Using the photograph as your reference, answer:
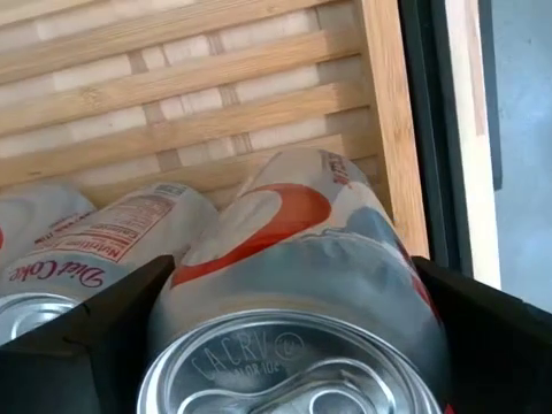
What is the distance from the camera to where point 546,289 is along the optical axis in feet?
3.793

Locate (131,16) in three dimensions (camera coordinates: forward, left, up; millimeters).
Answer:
(190, 75, 99)

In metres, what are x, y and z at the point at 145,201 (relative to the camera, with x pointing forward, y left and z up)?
(0.162, 0.058, 0.002)

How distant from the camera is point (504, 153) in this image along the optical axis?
1054 millimetres

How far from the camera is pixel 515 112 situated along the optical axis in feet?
3.366

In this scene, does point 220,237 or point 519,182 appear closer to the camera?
point 220,237

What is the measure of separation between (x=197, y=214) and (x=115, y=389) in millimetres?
113

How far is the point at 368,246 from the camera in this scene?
80 mm

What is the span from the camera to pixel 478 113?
0.203 m

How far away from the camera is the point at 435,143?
196mm

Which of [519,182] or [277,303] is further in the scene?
[519,182]

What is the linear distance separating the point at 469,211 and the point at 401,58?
9.1 centimetres

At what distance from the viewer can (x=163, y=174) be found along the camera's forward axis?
0.211 meters

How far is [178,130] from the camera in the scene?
205 mm

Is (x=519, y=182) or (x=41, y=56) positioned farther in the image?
(x=519, y=182)

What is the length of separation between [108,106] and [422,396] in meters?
0.200

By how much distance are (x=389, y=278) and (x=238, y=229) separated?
0.035m

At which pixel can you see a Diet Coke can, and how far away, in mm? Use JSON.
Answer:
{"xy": [289, 276], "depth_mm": 71}
